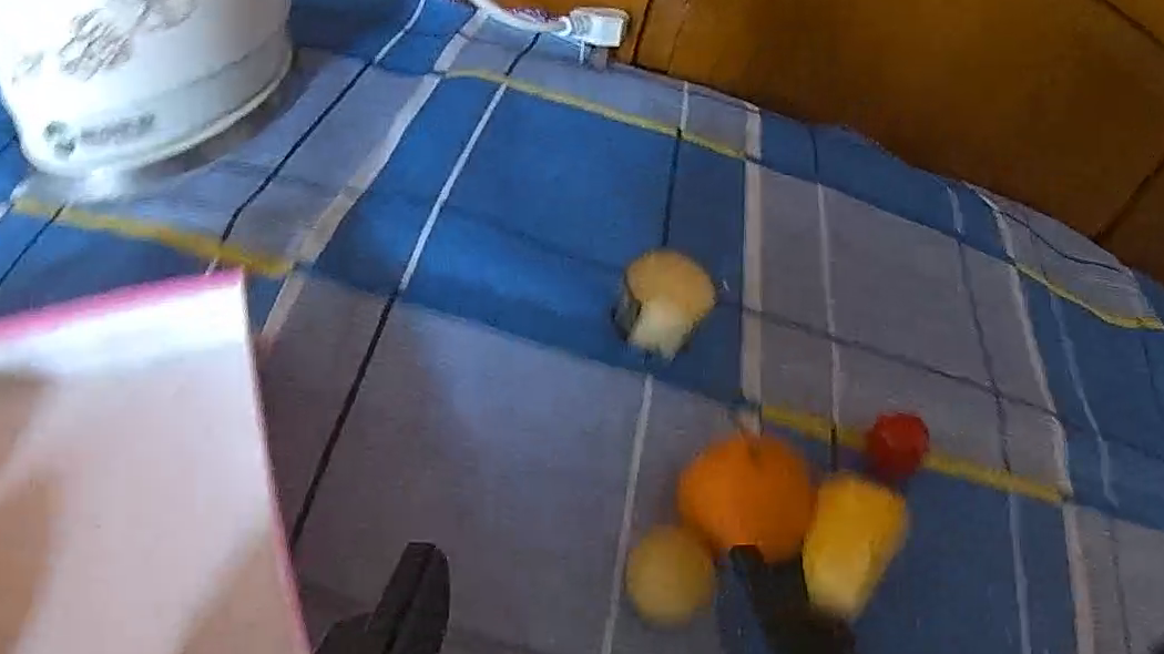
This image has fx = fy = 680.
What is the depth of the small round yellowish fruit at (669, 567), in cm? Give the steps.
Actual span ≈ 2.9 cm
Edge pixels: (669, 524), (669, 624)
Apparent span = 624 - 524 = 100 px
Depth = focal length * actual span / apparent span = 680 * 2.9 / 100 = 19.7 cm
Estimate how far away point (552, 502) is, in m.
0.207
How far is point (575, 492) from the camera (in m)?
0.211
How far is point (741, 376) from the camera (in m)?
0.254
